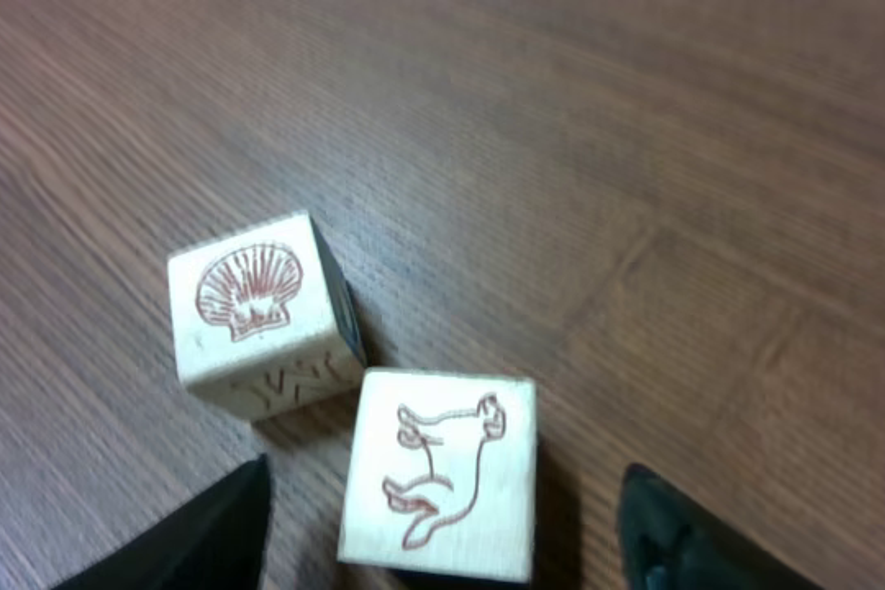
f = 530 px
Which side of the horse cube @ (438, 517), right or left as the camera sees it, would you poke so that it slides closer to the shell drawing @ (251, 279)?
right
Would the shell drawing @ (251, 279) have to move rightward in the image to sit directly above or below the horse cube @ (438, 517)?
yes
